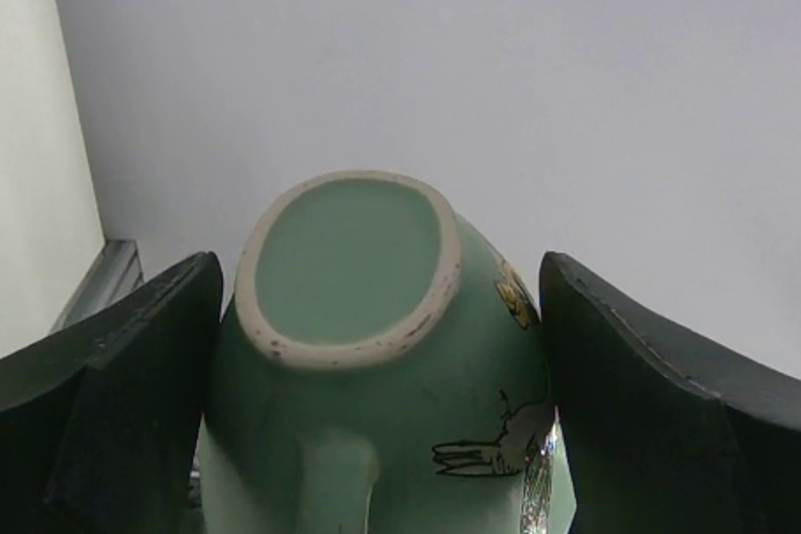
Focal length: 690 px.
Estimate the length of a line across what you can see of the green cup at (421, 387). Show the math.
Real size ≈ 6.1 cm
Opposite edges: (211, 387), (548, 387)
Size in pixels = 548 − 211 = 337 px
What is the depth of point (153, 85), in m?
0.65
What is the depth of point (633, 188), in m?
0.70
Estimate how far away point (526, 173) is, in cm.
69.5
